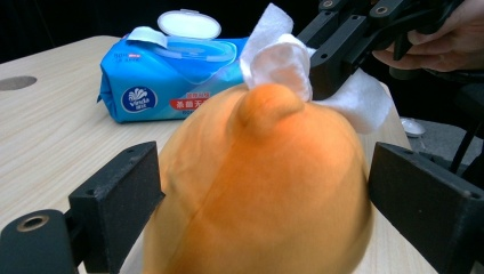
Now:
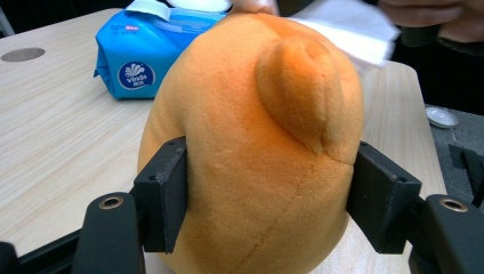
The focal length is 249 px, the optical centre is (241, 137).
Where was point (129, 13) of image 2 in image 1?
[130, 42]
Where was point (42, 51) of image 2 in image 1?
[34, 79]
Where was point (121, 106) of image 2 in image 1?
[124, 129]
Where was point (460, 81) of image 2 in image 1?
[422, 93]
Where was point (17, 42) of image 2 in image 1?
[5, 71]
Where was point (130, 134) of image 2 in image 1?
hidden
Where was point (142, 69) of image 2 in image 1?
[145, 93]
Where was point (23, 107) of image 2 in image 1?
[23, 135]
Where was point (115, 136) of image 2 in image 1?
hidden
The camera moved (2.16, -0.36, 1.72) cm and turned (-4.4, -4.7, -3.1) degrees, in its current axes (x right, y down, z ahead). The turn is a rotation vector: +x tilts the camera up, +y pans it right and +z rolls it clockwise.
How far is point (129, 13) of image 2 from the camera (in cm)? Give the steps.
Match in image 1: (130, 42)
Lens distortion: small
Without the rotation = (130, 42) rotated by (4.4, 4.7, 3.1) degrees = (156, 17)
Disparity in x = 156 - 129 = 27 px
Pixels from centre = 156 - 241 = -85 px
Depth = (focal length * move right - pixels from centre * move ahead) / disparity = (249 * 2.16 - (-85) * 1.72) / 27 = (537.84 - (-146.2)) / 27 = 684.04 / 27 = 25.3 cm
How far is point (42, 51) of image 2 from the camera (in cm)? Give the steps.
Match in image 1: (34, 79)
Lens distortion: small
Without the rotation = (34, 79) rotated by (4.4, 4.7, 3.1) degrees = (66, 52)
Disparity in x = 66 - 42 = 24 px
Pixels from centre = 66 - 241 = -175 px
Depth = (focal length * move right - pixels from centre * move ahead) / disparity = (249 * 2.16 - (-175) * 1.72) / 24 = (537.84 - (-301)) / 24 = 838.84 / 24 = 35.0 cm
